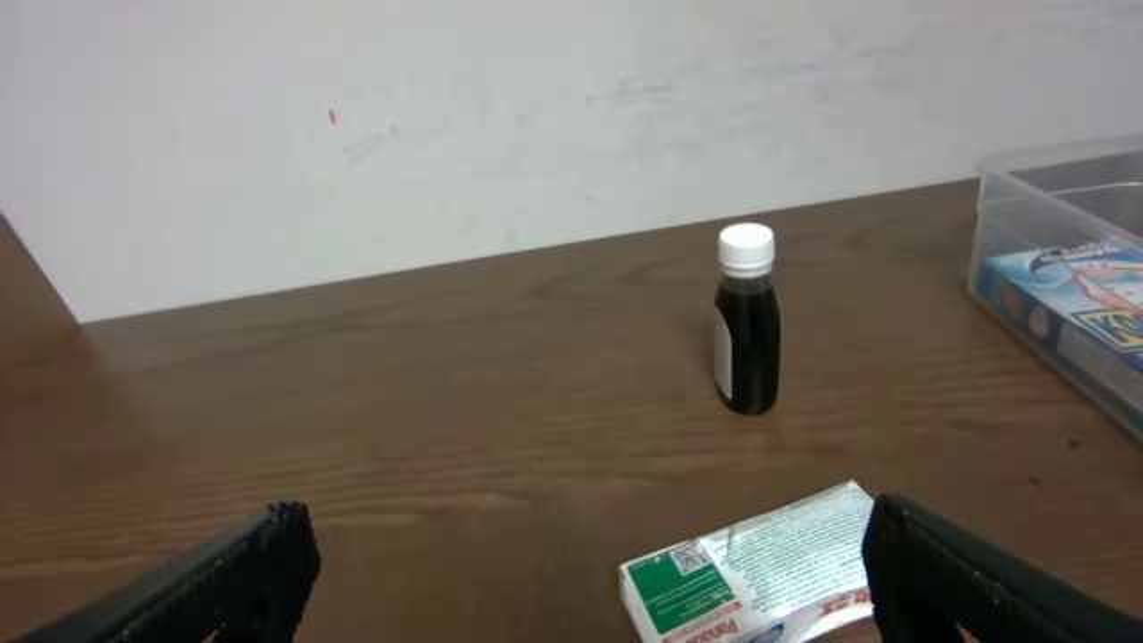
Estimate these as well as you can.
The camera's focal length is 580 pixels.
Q: Moving the container at (1058,249) horizontally to reach the bottle at (747,327): right or left?
A: left
Q: Is the 2.1 centimeters opening of the gripper too small for the bottle at (747,327)? Answer yes or no.
A: Yes
